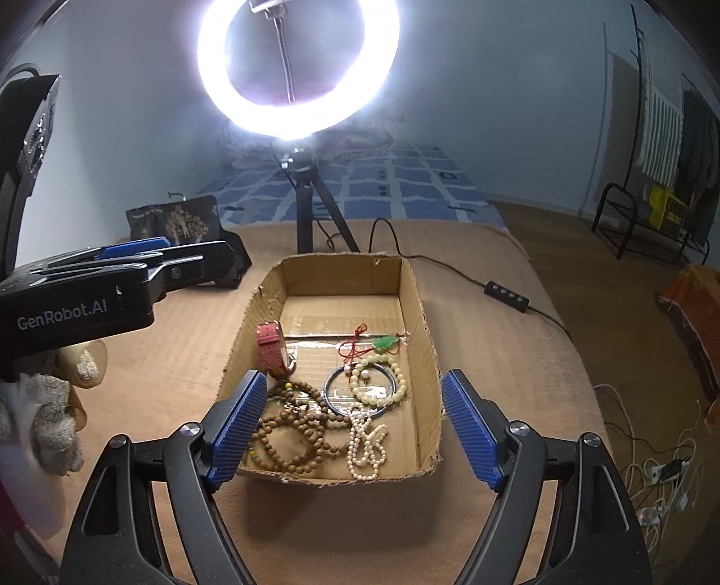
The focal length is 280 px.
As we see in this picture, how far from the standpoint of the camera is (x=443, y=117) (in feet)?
4.03

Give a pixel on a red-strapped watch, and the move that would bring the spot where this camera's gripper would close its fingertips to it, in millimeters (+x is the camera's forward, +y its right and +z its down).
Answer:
[271,349], offset (116, -78, 10)

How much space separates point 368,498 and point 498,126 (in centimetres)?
173.4

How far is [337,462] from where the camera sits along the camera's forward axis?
206 millimetres

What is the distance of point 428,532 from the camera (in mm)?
158

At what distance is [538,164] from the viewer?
50.81 inches

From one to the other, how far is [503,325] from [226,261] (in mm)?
328

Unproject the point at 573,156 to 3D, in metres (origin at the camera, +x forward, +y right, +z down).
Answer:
(1.173, 1.397, -0.914)

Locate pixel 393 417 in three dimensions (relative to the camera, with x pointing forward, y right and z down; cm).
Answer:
(23.6, 3.5, 10.9)

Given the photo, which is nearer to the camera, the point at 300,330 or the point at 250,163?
the point at 300,330

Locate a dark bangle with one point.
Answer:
[335, 392]

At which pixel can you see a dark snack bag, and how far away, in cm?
[180,225], 35.2 cm

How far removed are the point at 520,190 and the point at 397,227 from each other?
143.6cm

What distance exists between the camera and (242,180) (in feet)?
2.94

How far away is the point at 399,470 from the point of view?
0.648ft

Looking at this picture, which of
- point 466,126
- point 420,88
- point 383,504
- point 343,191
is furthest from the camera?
point 466,126

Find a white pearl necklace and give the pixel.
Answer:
(365,446)

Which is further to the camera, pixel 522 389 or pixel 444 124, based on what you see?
pixel 444 124

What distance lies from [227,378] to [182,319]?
0.20 meters

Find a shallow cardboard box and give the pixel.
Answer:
[411, 301]

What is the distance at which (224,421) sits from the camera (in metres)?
0.08

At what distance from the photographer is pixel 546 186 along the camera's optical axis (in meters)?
1.37

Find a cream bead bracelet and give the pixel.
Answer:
(380,378)
